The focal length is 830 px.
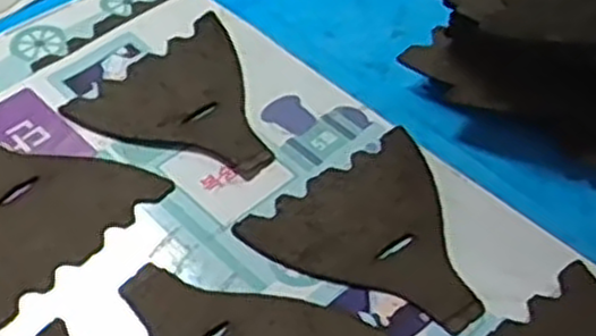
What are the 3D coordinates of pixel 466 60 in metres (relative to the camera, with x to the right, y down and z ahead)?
(0.113, -0.072, 0.555)

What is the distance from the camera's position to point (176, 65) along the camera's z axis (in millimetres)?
583

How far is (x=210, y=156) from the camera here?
0.529 m

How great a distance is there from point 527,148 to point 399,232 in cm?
11.4

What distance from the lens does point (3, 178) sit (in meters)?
0.515

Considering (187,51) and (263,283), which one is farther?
(187,51)

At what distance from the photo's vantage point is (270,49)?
60.1 cm

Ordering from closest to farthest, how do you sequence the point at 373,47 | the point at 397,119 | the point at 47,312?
the point at 47,312 < the point at 397,119 < the point at 373,47

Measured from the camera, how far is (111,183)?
51.4cm

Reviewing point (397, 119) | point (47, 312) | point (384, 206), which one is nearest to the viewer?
point (47, 312)

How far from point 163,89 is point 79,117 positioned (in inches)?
2.36

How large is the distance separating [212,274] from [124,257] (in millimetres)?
53

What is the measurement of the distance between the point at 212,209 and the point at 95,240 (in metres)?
0.071

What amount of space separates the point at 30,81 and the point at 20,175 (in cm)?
8.7

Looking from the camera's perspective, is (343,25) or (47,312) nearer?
(47,312)

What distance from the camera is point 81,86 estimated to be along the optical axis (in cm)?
57.4

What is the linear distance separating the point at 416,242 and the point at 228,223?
0.370 feet

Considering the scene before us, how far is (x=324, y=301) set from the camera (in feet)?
1.517

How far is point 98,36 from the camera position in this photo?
60.8cm

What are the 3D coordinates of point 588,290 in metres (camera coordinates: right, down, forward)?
(0.164, 0.069, 0.465)

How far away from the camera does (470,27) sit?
53.9cm

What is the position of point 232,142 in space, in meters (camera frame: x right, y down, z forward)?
(-0.042, -0.017, 0.539)

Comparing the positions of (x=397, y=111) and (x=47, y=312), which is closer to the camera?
(x=47, y=312)
